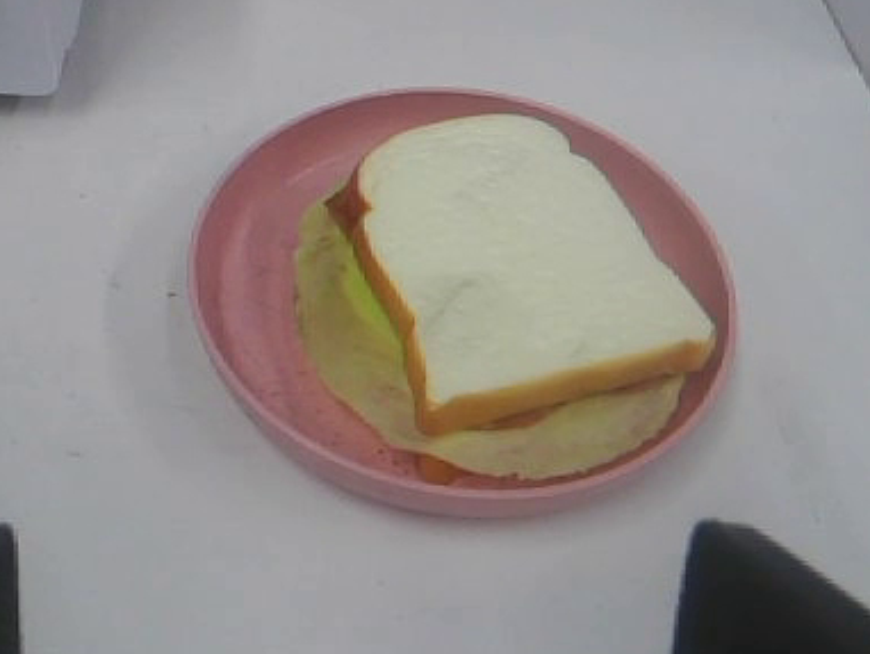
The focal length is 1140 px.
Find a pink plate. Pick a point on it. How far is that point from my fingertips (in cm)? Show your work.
Where the fingertips would meet: pixel (355, 608), depth: about 12.0 cm
Pink plate: pixel (244, 240), depth: about 46.7 cm
Ahead = object depth - fingertip depth = 46.7 - 12.0 = 34.7 cm
Right of the fingertips: about -4.5 cm
Down from the fingertips: about -6.1 cm
Straight-line distance = sqrt(ahead^2 + right^2 + down^2) = sqrt(34.7^2 + (-4.5)^2 + (-6.1)^2) = 35.5 cm
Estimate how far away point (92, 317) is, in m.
0.45
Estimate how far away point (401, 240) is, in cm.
41.7
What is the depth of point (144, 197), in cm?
49.5
